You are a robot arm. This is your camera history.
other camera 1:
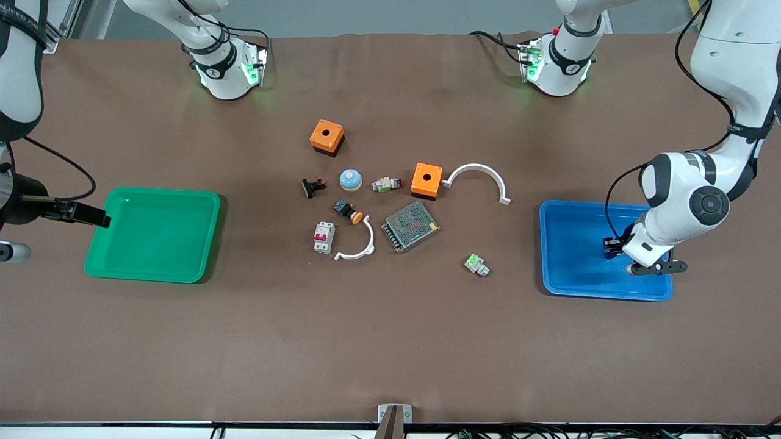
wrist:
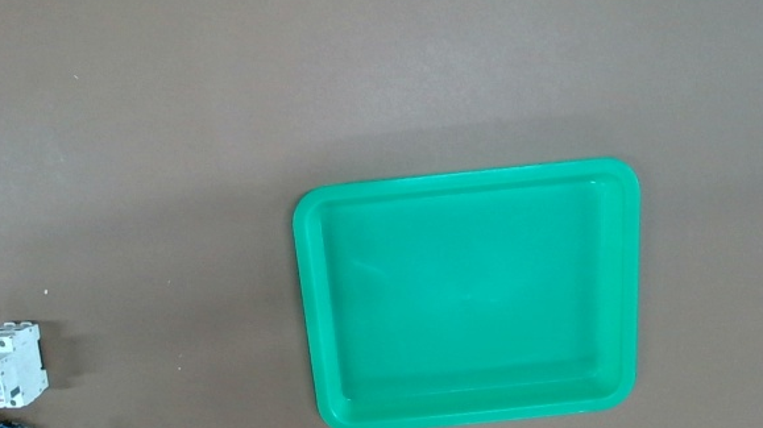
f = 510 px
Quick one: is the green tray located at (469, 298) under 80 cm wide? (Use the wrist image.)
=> yep
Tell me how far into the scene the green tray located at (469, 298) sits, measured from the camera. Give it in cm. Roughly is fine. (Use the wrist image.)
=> 53 cm
